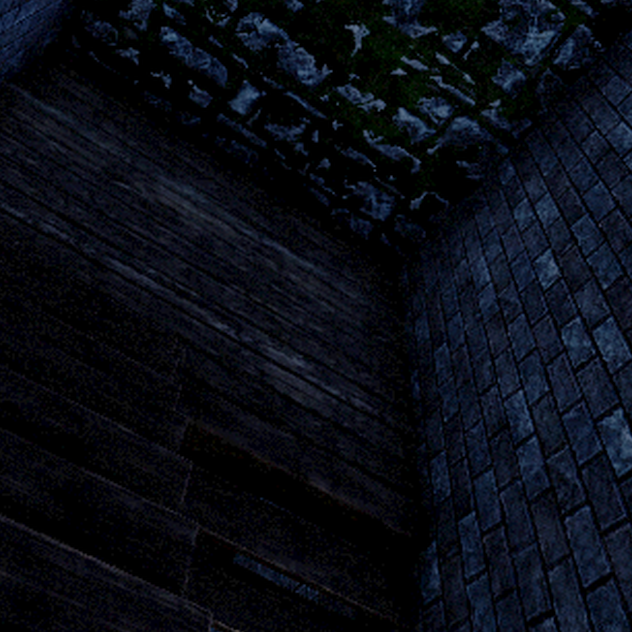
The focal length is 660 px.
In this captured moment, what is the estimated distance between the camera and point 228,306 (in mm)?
4866

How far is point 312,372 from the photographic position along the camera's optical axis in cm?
498

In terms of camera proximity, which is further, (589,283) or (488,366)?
(488,366)

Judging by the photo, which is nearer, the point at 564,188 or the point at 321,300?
the point at 564,188

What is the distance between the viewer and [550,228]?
16.2 ft

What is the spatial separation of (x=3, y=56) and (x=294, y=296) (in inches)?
113

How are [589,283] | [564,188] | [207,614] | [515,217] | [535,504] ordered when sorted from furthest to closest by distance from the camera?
[515,217] → [564,188] → [589,283] → [535,504] → [207,614]

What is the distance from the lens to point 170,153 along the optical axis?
569 cm

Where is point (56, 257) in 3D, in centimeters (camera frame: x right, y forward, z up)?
(-165, 414, 40)

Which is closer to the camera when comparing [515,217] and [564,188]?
[564,188]

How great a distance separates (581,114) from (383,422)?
293 centimetres

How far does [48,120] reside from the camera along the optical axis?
4.92 m

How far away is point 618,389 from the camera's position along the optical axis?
3770 millimetres

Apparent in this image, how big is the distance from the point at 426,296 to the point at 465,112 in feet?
5.61

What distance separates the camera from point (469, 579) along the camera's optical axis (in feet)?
13.6

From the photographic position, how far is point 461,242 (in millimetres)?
6014

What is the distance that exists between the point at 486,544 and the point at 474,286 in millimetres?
2079

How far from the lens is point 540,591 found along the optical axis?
3.67 m

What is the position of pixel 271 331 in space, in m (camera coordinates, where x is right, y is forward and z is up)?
(-0.34, 4.99, -0.07)

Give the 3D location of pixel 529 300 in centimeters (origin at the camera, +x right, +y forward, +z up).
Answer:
(150, 478, 16)

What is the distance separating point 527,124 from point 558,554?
3.71 meters

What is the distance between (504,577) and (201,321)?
2.35m

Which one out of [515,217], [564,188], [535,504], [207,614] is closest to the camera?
[207,614]
